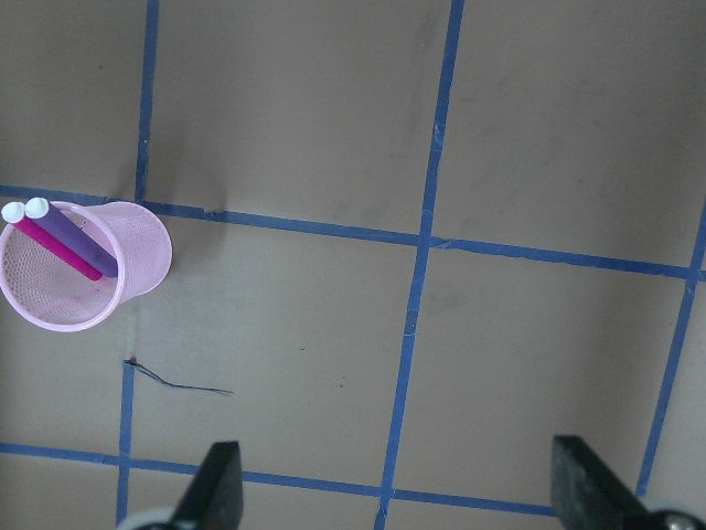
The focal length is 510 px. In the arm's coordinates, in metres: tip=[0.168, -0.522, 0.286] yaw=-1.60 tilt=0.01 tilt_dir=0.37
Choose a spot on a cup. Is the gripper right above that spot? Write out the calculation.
Cup: pixel (141, 256)
Going straight down, the gripper lands at: (371, 297)
Gap right in the picture ≈ -0.174 m
Gap up in the picture ≈ 0.045 m
Picture right, in the arm's axes = (cos(yaw), sin(yaw)) = (cos(-1.60), sin(-1.60)) = (-0.029, -1.000)
Picture up, in the arm's axes = (-sin(yaw), cos(yaw)) = (1.000, -0.029)
Move = gap right · picture right + gap up · picture up = -0.174 · (-0.029, -1.000) + 0.045 · (1.000, -0.029) = (0.050, 0.173) m
Target = tip + move = (0.168, -0.522) + (0.050, 0.173) = (0.218, -0.349) m
Distance to move = √(0.050² + 0.173²) = 0.180 m
Lined up (within 0.02 m)? 0.180 ≥ 0.02, so no
